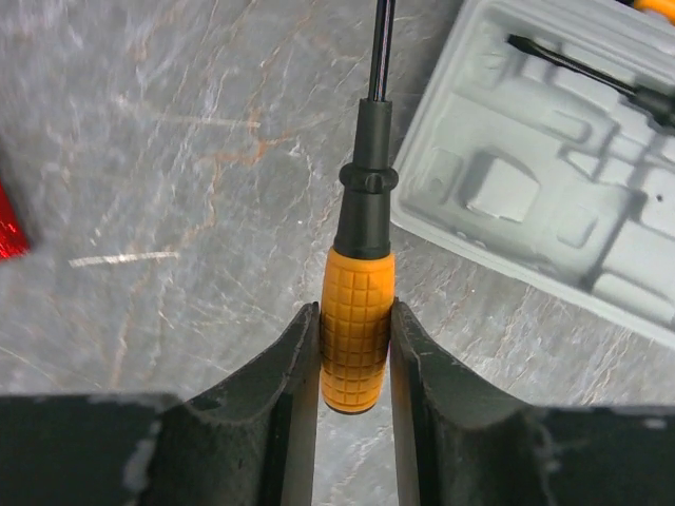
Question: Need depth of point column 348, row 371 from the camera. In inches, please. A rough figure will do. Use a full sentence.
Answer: Point column 348, row 371 lies at roughly 5 inches from the camera.

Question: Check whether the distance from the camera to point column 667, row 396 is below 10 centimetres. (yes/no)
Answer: No.

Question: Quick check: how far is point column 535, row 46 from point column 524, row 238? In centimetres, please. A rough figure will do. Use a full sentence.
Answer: Point column 535, row 46 and point column 524, row 238 sit about 9 centimetres from each other.

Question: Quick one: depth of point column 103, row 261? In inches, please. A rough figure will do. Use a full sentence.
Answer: Measured from the camera, point column 103, row 261 is 11 inches away.

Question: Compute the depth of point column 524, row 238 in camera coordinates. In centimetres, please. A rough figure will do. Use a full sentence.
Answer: Point column 524, row 238 has a depth from the camera of 24 centimetres.

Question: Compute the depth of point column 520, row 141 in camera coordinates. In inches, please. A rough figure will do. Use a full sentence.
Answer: Along the camera's viewing axis, point column 520, row 141 is 9 inches out.

